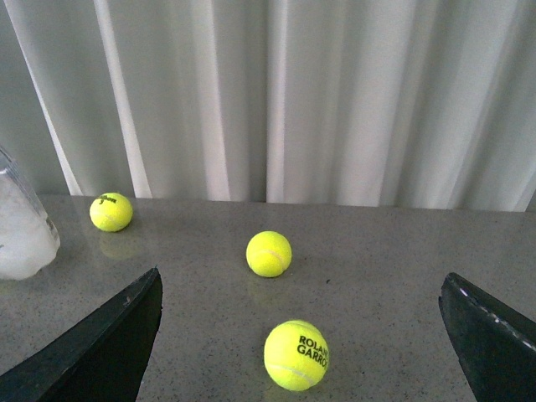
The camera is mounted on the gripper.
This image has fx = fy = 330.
The distance separating the ball at (296, 352) from the fingertips is 262 mm.
